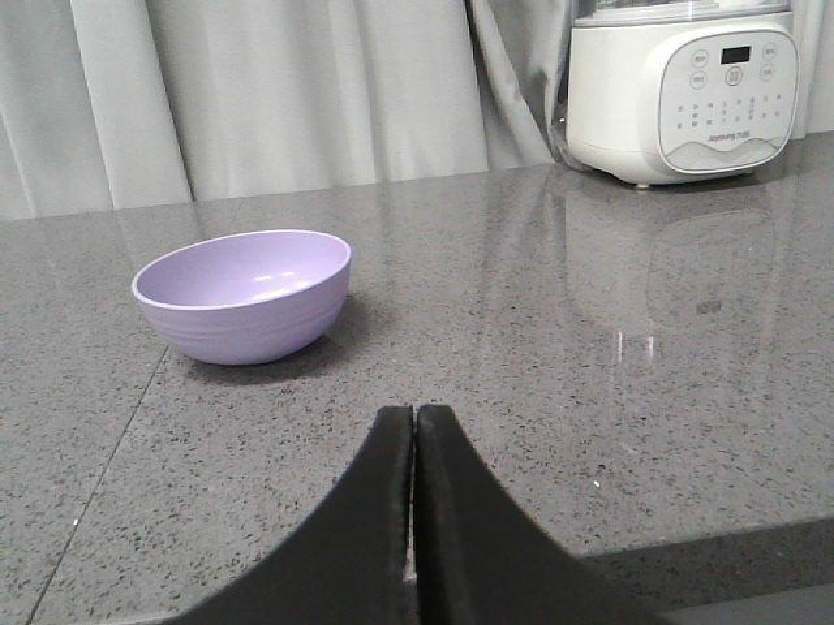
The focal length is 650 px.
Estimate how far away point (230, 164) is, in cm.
82.3
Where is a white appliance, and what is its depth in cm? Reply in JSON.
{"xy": [682, 87], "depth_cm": 62.5}
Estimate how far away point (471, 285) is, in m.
0.50
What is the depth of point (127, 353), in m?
0.44
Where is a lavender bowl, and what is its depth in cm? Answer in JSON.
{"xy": [196, 292], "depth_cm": 44.6}
